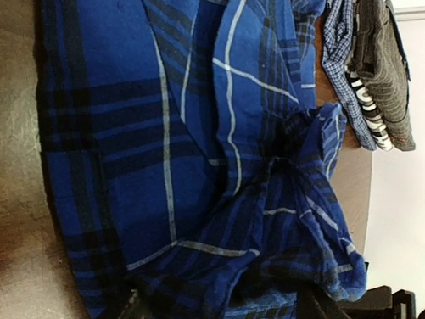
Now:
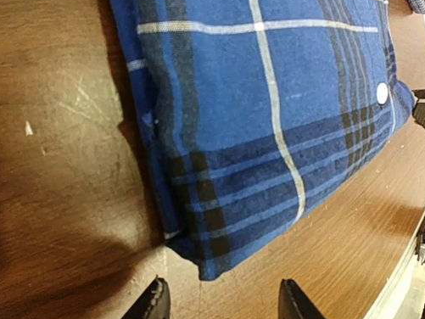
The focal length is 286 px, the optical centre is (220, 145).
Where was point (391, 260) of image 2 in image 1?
out of view
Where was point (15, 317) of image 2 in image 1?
out of view
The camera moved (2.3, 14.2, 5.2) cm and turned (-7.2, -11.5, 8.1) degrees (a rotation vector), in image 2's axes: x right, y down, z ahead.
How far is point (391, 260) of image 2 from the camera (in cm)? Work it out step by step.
Same point in image 1: out of view, so can't triangulate
Estimated depth ~ 32.1 cm
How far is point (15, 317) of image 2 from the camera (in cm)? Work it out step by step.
Same point in image 1: out of view, so can't triangulate
Estimated depth ~ 7.0 cm
